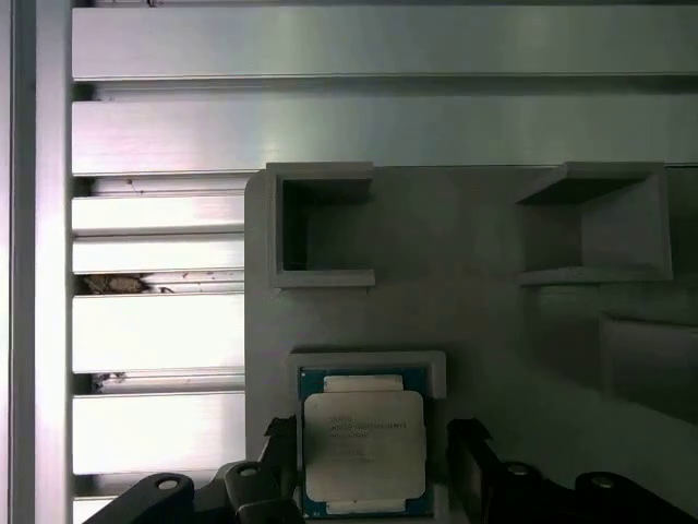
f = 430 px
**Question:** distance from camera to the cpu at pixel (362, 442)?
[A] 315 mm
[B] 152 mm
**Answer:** B

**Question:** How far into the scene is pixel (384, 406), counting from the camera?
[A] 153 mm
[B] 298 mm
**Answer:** A

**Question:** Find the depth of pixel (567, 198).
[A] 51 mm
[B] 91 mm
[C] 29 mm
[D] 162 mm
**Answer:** D

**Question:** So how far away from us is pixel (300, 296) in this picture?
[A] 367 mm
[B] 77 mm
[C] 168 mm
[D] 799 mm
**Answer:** C

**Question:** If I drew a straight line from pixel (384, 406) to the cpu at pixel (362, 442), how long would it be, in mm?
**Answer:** 15 mm

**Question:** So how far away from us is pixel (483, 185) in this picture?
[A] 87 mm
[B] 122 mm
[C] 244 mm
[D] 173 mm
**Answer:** D

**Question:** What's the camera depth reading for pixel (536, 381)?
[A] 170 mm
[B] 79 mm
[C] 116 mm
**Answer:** A

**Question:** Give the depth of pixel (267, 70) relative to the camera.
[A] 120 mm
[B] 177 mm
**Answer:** B

